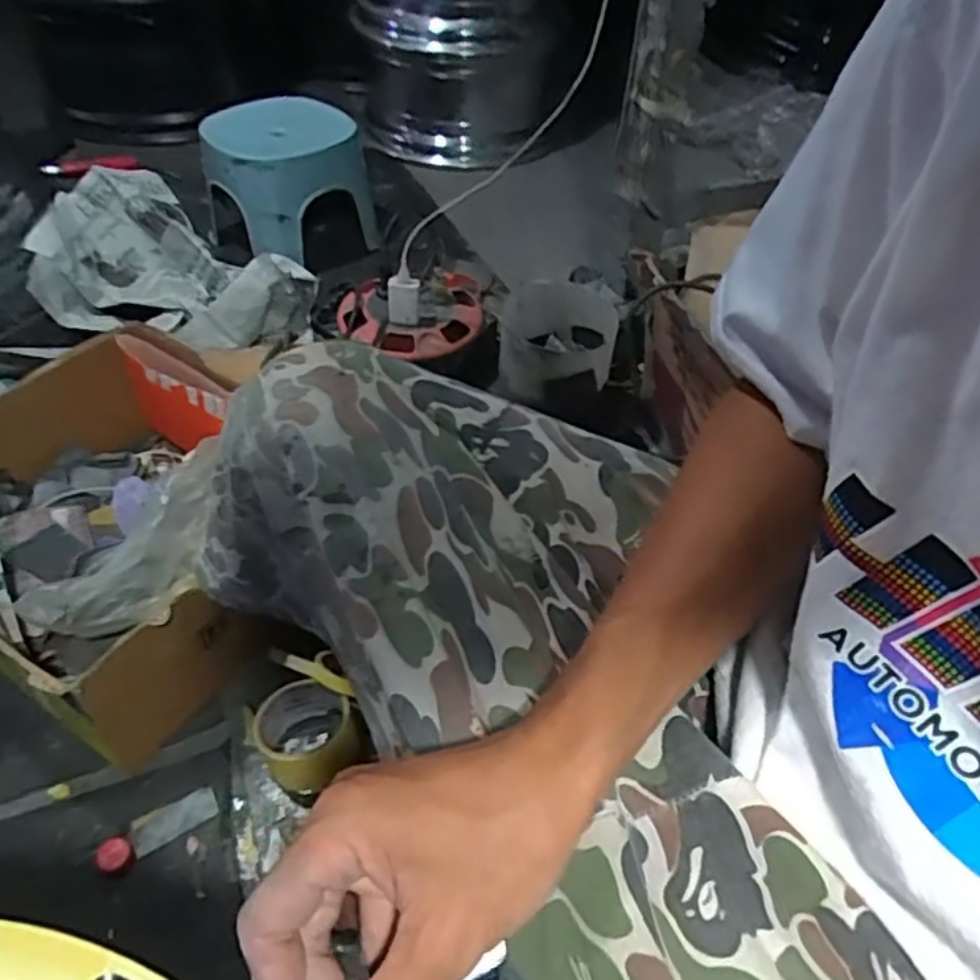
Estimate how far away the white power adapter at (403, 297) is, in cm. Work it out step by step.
Endpoints: (404, 276), (402, 325)
Physical span ≈ 6.6 cm
Span in the image = √((404 - 402)² + (325 - 276)²) = 49 px
Focal length ≈ 760 px
Depth = focal length × physical span / span in the image = 760 × 6.6 / 49 = 102.4 cm
